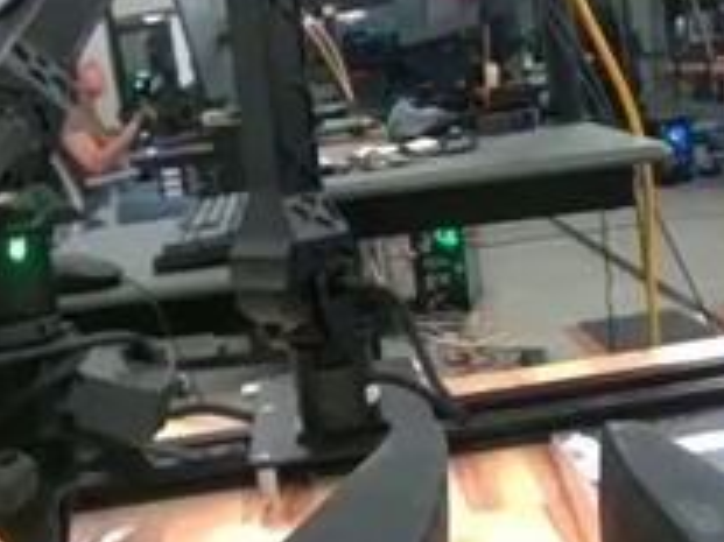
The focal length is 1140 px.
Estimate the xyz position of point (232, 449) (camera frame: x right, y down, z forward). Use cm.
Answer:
(-9.0, 12.6, 81.1)

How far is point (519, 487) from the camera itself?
0.717m

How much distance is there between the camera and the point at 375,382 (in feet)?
2.603

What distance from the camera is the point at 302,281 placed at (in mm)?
736

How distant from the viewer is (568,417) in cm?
80.0

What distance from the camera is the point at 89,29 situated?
633mm

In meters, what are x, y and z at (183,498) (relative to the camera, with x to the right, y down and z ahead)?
(-0.120, 0.154, 0.778)

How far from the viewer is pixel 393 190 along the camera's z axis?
1.299m

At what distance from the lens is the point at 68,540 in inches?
26.17

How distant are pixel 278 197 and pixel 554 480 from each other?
9.99 inches

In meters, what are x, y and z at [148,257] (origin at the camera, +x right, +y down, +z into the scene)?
(-0.254, -0.017, 1.381)

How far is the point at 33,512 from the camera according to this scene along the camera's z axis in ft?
2.072

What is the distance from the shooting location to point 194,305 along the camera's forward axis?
1.221 metres
